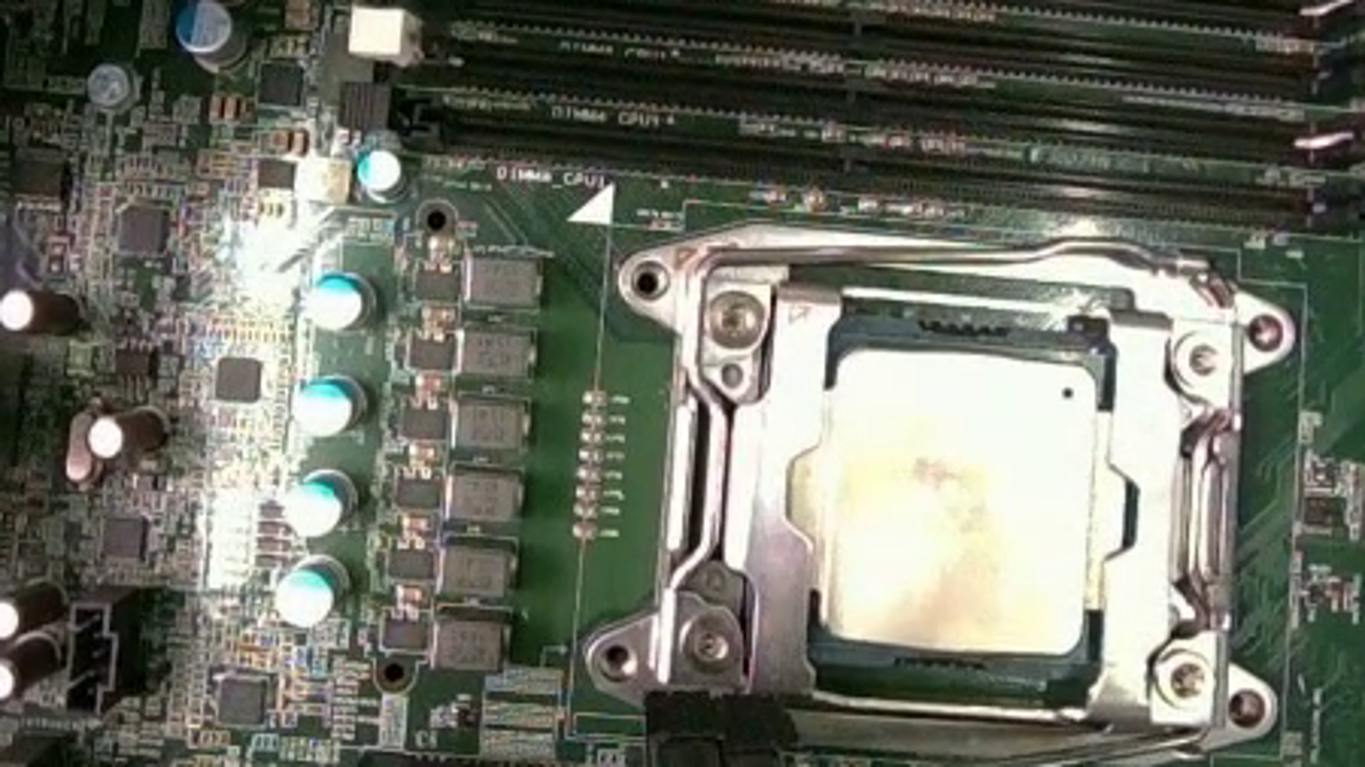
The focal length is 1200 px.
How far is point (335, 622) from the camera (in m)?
0.174
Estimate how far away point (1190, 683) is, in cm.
17.3
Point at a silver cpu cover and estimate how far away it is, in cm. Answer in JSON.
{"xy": [950, 456], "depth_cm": 17.1}
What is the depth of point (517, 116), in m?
0.179
